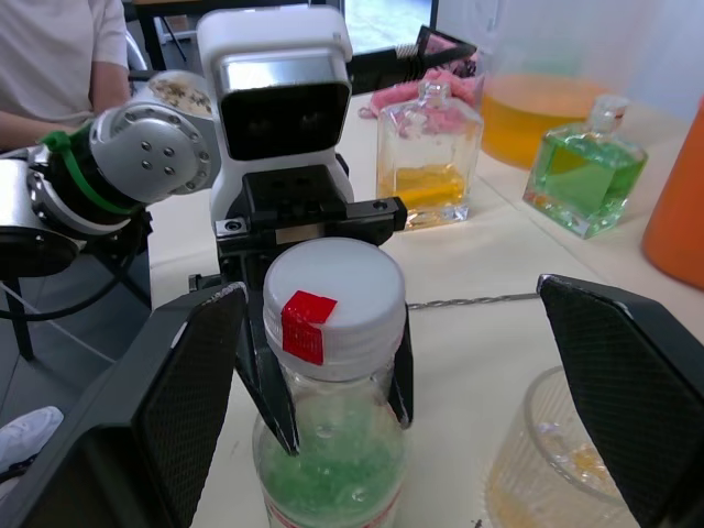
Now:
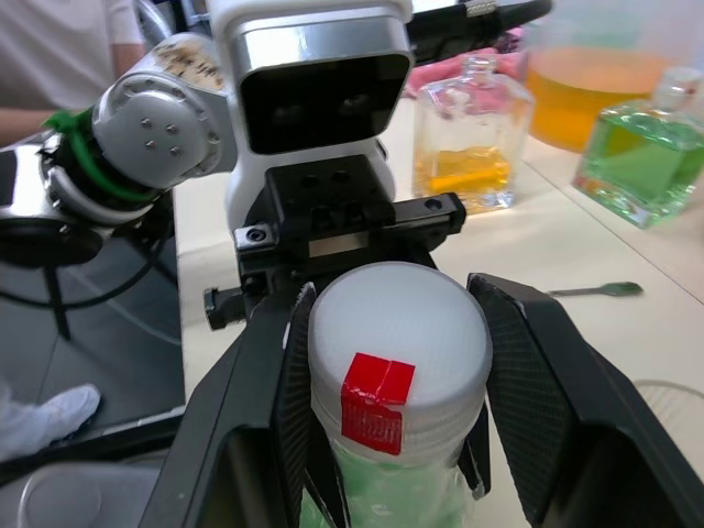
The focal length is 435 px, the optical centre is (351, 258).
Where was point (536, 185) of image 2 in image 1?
[490, 199]
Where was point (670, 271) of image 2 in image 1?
[607, 276]
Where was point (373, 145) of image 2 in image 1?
[332, 157]
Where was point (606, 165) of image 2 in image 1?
[552, 182]
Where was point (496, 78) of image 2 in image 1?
[449, 102]
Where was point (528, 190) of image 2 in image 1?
[483, 204]
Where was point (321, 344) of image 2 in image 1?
moved
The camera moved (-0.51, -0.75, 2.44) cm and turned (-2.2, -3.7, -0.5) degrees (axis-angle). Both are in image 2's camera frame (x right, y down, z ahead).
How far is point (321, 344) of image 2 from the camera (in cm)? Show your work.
In image 1: it moved, so can't triangulate
Depth ~ 8.3 cm
